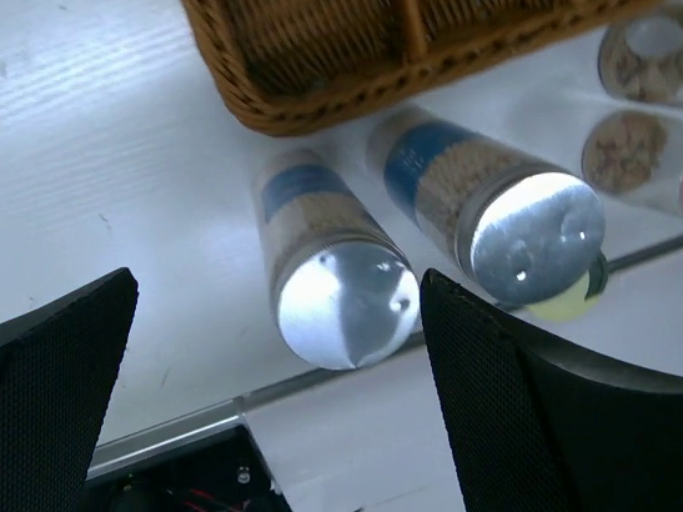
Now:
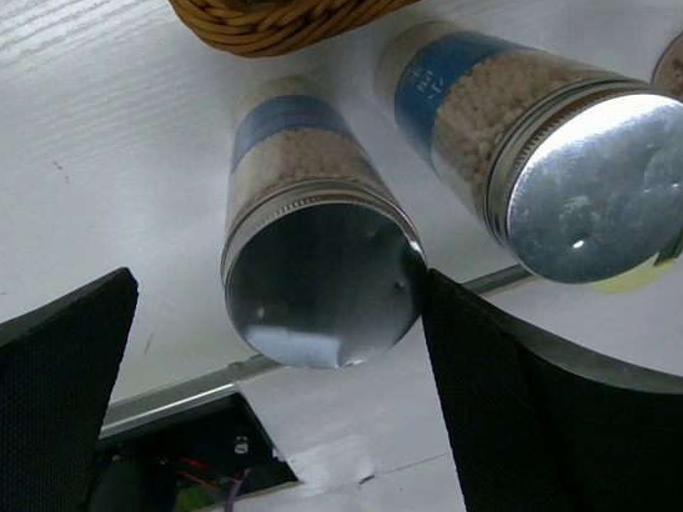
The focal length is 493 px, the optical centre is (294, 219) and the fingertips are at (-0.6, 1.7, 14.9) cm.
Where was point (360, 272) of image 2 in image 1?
[371, 294]
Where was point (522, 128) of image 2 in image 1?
[479, 194]
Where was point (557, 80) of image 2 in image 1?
[503, 162]
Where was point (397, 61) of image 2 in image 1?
[386, 142]
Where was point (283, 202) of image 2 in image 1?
[317, 245]
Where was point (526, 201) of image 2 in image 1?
[484, 245]
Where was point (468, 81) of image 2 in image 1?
[441, 160]
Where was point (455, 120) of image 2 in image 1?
[432, 188]
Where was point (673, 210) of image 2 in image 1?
[583, 252]
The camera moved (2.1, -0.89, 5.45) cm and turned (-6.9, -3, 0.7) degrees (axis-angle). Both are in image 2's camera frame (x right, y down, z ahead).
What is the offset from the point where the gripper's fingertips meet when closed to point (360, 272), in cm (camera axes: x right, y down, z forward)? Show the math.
Same point in image 1: (371, 294)
Lens distortion: small
With the camera's turn undone = (371, 294) rotated by (6.9, 3, -0.7) degrees = (397, 233)
Disparity in y = 233 - 272 = -39 px
Pixels from centre = 233 - 219 = 14 px
Depth = (focal length × move down - pixels from centre × move ahead) / disparity = (493 × (-0.89) - 14 × 5.45) / (-39) = (-438.77 - 76.3) / (-39) = -515.07 / (-39) = 13.2 cm
Right of the camera = (x - centre x) × depth / focal length = (360 - 294) × 13.2 / 493 = 1.8 cm
Down from the camera = (y - centre y) × depth / focal length = (272 - 219) × 13.2 / 493 = 1.4 cm
Offset = (right, down, depth) - fingertips = (1.8, 1.4, 13.2) - (-0.6, 1.7, 14.9) = (2.4, -0.3, -1.7) cm
Would the fingertips close on that exact spot? maybe
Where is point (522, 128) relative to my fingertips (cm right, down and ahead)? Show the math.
Same point in image 1: (479, 194)
Lens distortion: small
With the camera's turn undone = (479, 194) rotated by (6.9, 3, -0.7) degrees = (511, 130)
Disparity in x = 511 - 522 = -11 px
Pixels from centre = 511 - 294 = 217 px
Depth = (focal length × move right - pixels from centre × move ahead) / disparity = (493 × 2.1 - 217 × 5.45) / (-11) = (1035.3 - 1182.65) / (-11) = -147.35 / (-11) = 13.4 cm
Right of the camera = (x - centre x) × depth / focal length = (522 - 294) × 13.4 / 493 = 6.2 cm
Down from the camera = (y - centre y) × depth / focal length = (128 - 219) × 13.4 / 493 = -2.5 cm
Offset = (right, down, depth) - fingertips = (6.2, -2.5, 13.4) - (-0.6, 1.7, 14.9) = (6.8, -4.2, -1.5) cm
Would the fingertips close on that exact spot? no
